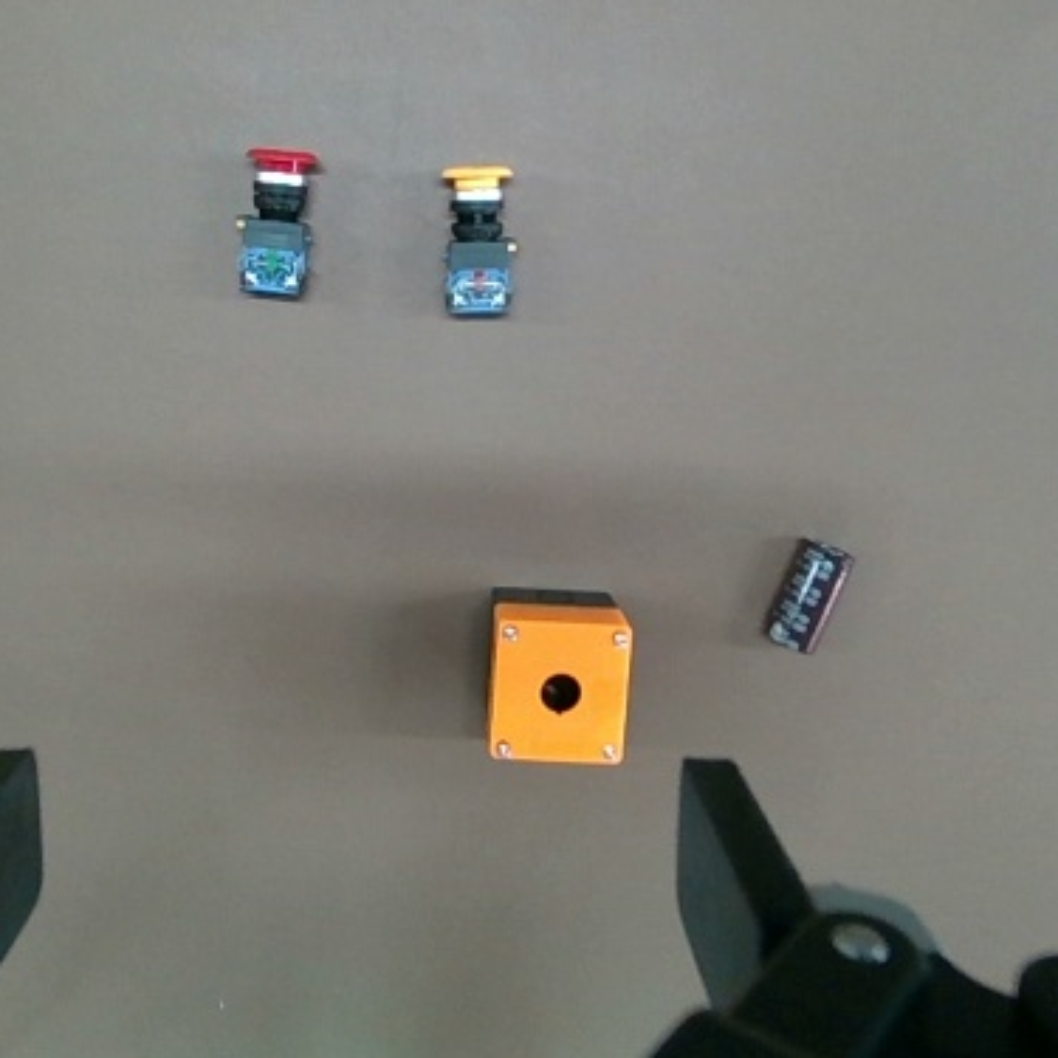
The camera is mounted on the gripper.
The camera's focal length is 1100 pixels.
**What's the depth to the orange box seen at (562, 644)?**
Looks like 58.5 cm.

**To pick up the orange box seen at (562, 644), how wide is it across?**
Best guess: 7.4 cm.

